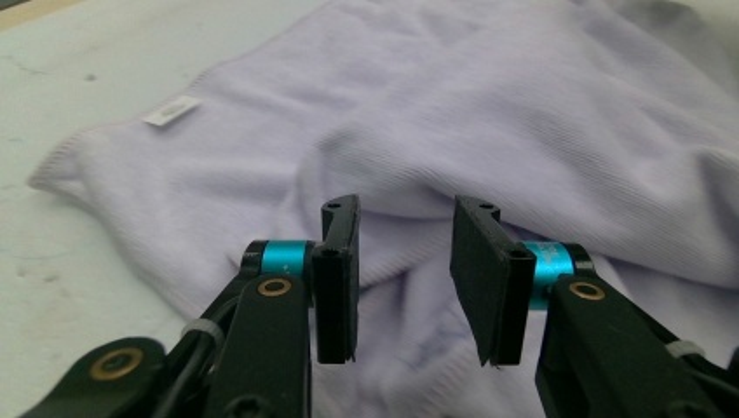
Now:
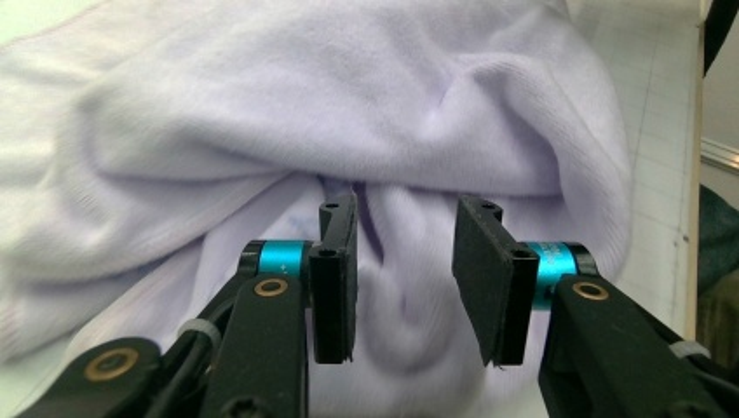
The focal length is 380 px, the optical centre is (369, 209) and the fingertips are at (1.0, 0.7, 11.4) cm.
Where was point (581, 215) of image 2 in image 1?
out of view
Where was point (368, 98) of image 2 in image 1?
[574, 164]
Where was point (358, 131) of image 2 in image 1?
[565, 197]
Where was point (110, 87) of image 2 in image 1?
[348, 132]
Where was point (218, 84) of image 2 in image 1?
[442, 137]
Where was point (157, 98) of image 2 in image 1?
[391, 145]
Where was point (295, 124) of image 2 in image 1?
[511, 183]
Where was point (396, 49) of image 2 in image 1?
[601, 116]
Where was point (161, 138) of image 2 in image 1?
[395, 182]
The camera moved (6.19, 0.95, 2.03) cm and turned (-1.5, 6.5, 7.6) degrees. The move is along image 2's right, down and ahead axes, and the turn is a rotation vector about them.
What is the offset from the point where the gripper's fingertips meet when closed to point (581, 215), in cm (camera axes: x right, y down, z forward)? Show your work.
In image 1: out of view, so can't triangulate
Depth by eye ≈ 13.4 cm
Right of the camera = (x - centre x) * depth / focal length = (581 - 369) * 13.4 / 380 = 7.5 cm
Down from the camera = (y - centre y) * depth / focal length = (215 - 209) * 13.4 / 380 = 0.2 cm
From the fingertips = (right, down, depth) - fingertips = (7.5, 0.2, 13.4) - (1.0, 0.7, 11.4) = (6.5, -0.5, 2.0) cm
Between the fingers? no
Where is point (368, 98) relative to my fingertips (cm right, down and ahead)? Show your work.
In image 1: (574, 164)
Lens distortion: small
With the camera's turn undone = (574, 164) rotated by (1.5, -6.5, -7.6) degrees = (514, 134)
Disparity in x = 514 - 368 = 146 px
Pixels from centre = 514 - 369 = 145 px
Depth = (focal length * move right - pixels from centre * move ahead) / disparity = (380 * 6.19 - 145 * 2.03) / 146 = (2352.2 - 294.35) / 146 = 2057.85 / 146 = 14.1 cm
Right of the camera = (x - centre x) * depth / focal length = (368 - 369) * 14.1 / 380 = 0.0 cm
Down from the camera = (y - centre y) * depth / focal length = (98 - 209) * 14.1 / 380 = -4.1 cm
From the fingertips = (right, down, depth) - fingertips = (0.0, -4.1, 14.1) - (1.0, 0.7, 11.4) = (-1.0, -4.8, 2.7) cm
Between the fingers? no
